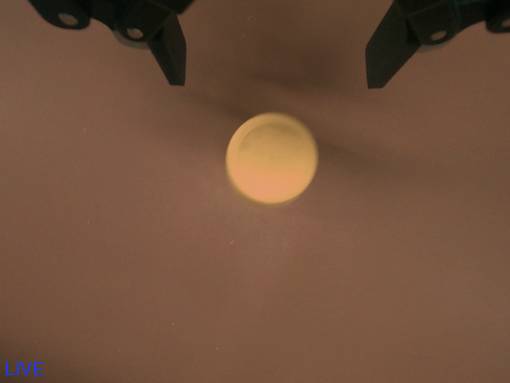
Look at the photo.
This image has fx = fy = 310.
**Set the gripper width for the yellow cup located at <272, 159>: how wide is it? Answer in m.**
approx. 0.057m

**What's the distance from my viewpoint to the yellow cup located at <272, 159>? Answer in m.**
approx. 0.187m

